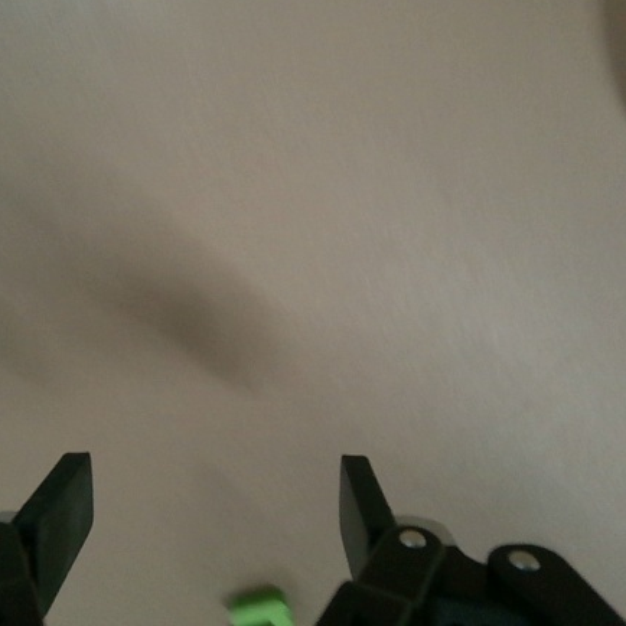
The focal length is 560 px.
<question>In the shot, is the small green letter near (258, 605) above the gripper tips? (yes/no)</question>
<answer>No.</answer>
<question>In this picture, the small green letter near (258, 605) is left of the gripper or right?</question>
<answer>To center on the small green letter near (258, 605), the arm must translate right.</answer>
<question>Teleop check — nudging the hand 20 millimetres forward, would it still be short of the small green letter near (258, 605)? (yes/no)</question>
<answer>Yes</answer>
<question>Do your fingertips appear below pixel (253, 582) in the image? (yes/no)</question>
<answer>No.</answer>
